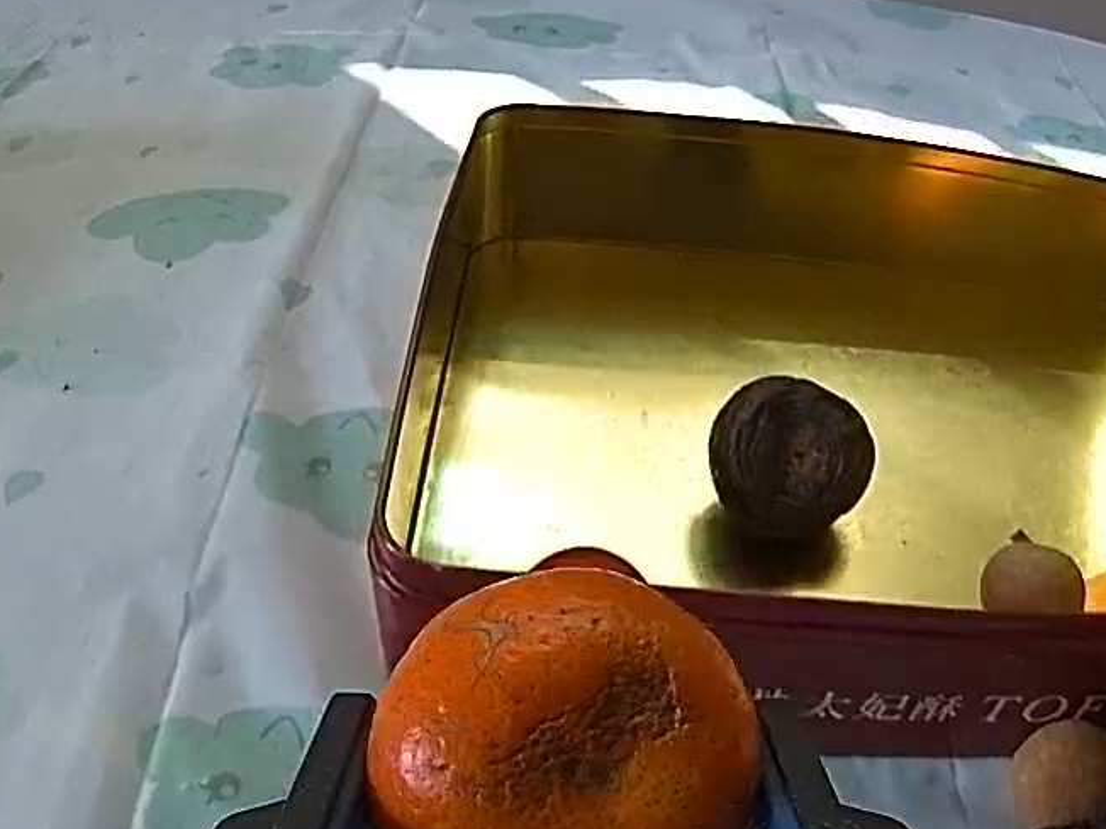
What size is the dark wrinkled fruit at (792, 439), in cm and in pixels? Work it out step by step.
Real size ≈ 3.8 cm
Edges: (792, 377), (792, 541)
Size in the image = 541 - 377 = 164 px
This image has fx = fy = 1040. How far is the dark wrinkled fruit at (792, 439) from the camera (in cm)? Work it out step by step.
Distance = focal length × real size / size in the image = 1040 × 3.8 / 164 = 24.1 cm
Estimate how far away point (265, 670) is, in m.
0.212
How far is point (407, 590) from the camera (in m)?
0.176
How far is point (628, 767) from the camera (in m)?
0.095
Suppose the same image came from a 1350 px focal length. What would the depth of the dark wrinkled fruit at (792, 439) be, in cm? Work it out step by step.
Distance = focal length × real size / size in the image = 1350 × 3.8 / 164 = 31.3 cm
